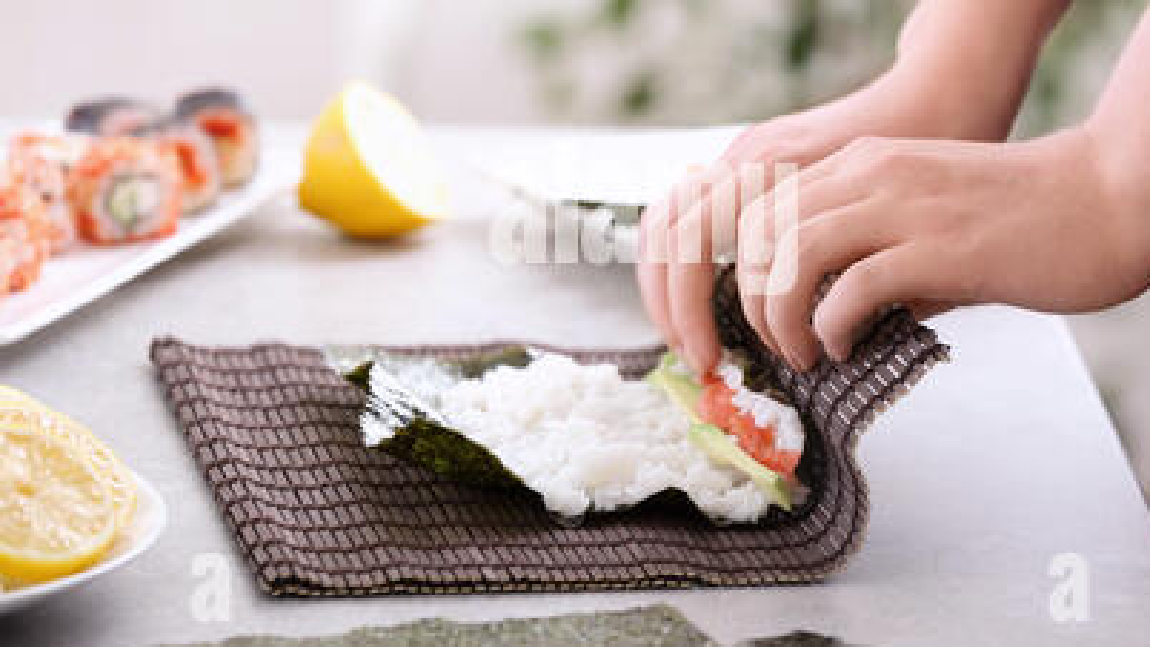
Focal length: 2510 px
- Give me the width of the lemon wedge seen at column 370, row 167, please. Give it in centimeters. Roughly is fine.
- 7 cm.
- Between the white plate seen at column 599, row 178 and the brown rolling mat seen at column 502, row 533, which is nearer the lens?
- The brown rolling mat.
- how far is the brown rolling mat seen at column 502, row 533 from the lemon wedge seen at column 370, row 167 in real life
Give it in centimeters. Roughly is fine.
- 39 cm.
- distance from camera to the lemon wedge seen at column 370, row 167, in centimeters? Roughly is fine.
- 118 cm.
